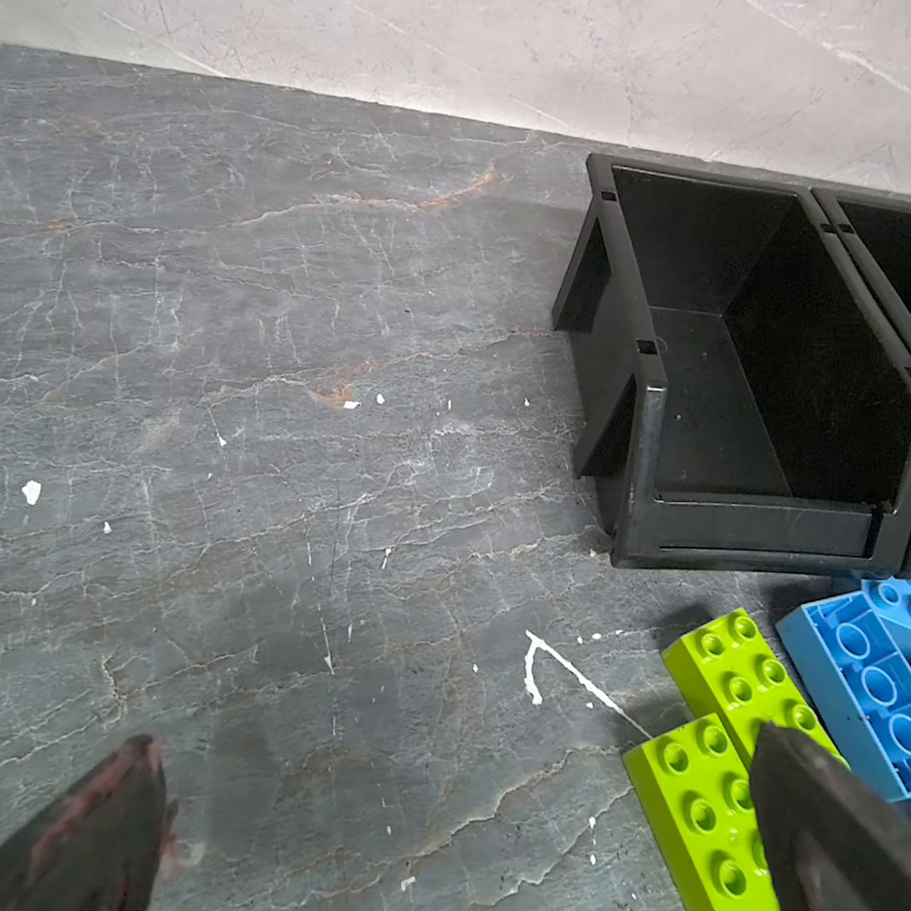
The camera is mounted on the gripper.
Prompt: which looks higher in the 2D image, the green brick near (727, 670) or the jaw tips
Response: the green brick near (727, 670)

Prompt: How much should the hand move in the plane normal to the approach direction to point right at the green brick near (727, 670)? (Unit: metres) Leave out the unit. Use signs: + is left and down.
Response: [-0.098, 0.083]

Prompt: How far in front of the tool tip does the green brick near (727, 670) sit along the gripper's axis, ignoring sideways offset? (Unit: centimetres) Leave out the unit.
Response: 10.0

